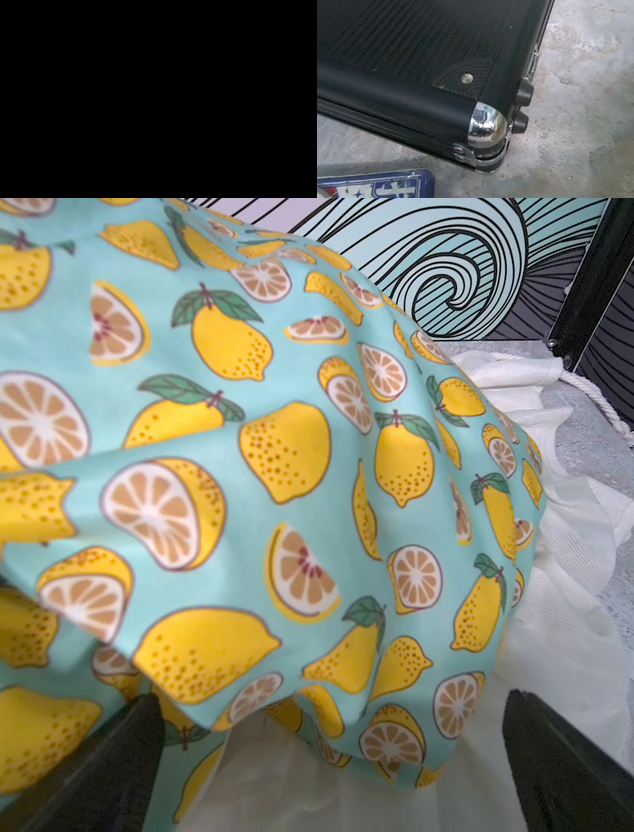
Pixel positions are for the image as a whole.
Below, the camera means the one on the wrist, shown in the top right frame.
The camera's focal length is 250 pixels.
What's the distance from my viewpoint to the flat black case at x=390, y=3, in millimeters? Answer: Roughly 168 mm
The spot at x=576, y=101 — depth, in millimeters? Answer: Roughly 179 mm
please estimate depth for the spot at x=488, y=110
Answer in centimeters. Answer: Roughly 12.0 cm
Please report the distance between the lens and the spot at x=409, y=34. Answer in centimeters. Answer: Roughly 15.2 cm
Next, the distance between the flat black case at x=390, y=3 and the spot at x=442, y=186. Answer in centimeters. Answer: Roughly 11.5 cm
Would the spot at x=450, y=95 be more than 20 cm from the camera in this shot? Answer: Nope
